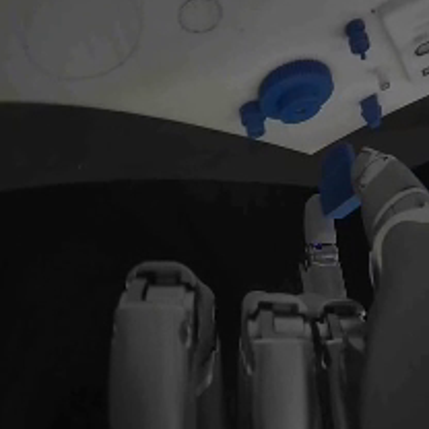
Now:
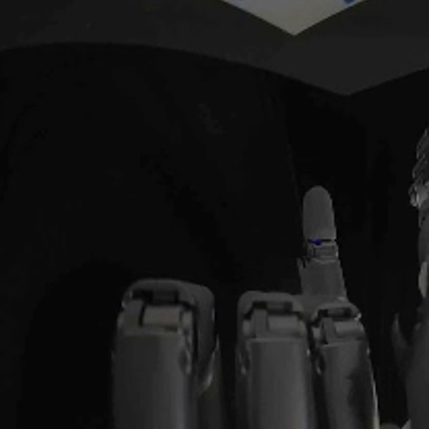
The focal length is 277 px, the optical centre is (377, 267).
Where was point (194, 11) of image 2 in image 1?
[202, 146]
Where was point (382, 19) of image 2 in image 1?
[402, 127]
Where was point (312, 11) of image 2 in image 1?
[331, 131]
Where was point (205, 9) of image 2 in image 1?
[214, 143]
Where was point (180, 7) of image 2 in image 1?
[185, 144]
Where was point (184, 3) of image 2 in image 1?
[190, 140]
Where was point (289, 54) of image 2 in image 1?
[305, 169]
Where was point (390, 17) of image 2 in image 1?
[410, 124]
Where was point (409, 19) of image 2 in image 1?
[428, 123]
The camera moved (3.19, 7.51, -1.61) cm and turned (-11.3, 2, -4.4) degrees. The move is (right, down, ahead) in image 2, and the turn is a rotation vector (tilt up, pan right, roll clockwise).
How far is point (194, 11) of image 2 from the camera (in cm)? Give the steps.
Match in image 1: (202, 146)
Lens distortion: too large to triangulate
Depth by eye ≈ 21.3 cm
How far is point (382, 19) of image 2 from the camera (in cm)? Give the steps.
Match in image 1: (402, 127)
Lens distortion: too large to triangulate
Depth by eye ≈ 37.6 cm
